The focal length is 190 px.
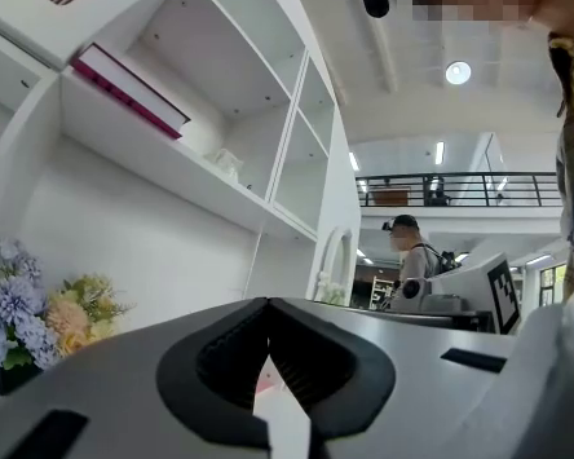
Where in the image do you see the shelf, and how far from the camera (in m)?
(172, 164), 0.283 m

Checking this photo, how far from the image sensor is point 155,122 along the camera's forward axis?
191 mm

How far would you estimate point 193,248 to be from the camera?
20.65 inches

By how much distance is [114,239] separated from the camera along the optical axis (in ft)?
1.105

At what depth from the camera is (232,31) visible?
277mm

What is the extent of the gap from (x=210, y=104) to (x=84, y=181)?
417 mm

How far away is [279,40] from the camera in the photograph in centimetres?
50.0

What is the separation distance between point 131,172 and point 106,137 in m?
0.149

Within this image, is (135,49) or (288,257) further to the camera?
(288,257)

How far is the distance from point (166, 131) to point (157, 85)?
1.056ft

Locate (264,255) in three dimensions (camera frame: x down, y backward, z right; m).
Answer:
(0.101, -0.750, -0.086)

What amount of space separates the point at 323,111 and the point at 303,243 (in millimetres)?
595

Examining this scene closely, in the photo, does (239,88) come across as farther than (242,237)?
No

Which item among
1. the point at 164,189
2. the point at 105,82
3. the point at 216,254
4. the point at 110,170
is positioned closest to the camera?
the point at 105,82

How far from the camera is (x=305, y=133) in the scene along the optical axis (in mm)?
590

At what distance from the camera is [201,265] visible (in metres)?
0.552

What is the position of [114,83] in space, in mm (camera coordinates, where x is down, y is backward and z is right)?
(-159, -131, -190)

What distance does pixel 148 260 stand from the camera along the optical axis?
411 millimetres

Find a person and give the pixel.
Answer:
[414, 250]
